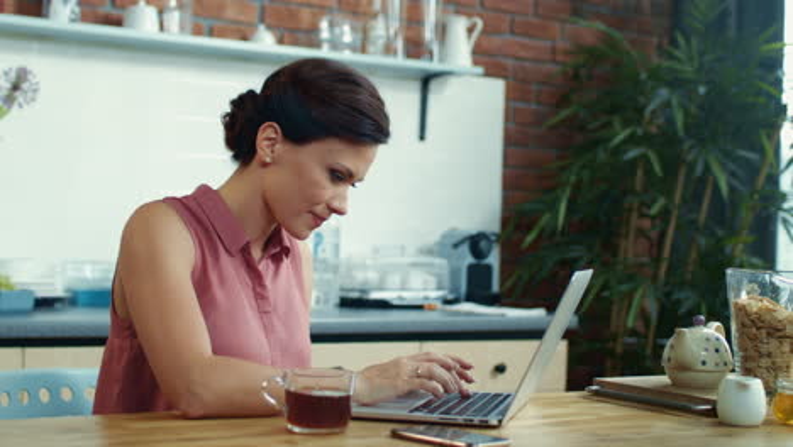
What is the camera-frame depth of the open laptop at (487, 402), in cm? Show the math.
Edge pixels: (353, 417), (593, 272)
Real size parallel to the image plane ≈ 38.4 cm
Size in pixels = √((593 - 353)² + (417 - 272)²) = 280 px
Focal length ≈ 1580 px
Distance from the camera = focal length · real size / size in pixels = 1580 · 38.4 / 280 = 216.7 cm
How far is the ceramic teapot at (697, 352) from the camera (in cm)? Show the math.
Edge pixels: (697, 314), (697, 389)
Real size parallel to the image plane ≈ 11.2 cm
Size in pixels = 389 - 314 = 75 px
Distance from the camera = focal length · real size / size in pixels = 1580 · 11.2 / 75 = 235.9 cm
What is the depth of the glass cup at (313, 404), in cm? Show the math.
Edge pixels: (261, 393), (352, 393)
Real size parallel to the image plane ≈ 11.6 cm
Size in pixels = 352 - 261 = 91 px
Distance from the camera = focal length · real size / size in pixels = 1580 · 11.6 / 91 = 201.4 cm
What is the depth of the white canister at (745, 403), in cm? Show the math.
Edge pixels: (742, 375), (742, 426)
Real size parallel to the image plane ≈ 7.1 cm
Size in pixels = 426 - 375 = 51 px
Distance from the camera = focal length · real size / size in pixels = 1580 · 7.1 / 51 = 220.0 cm
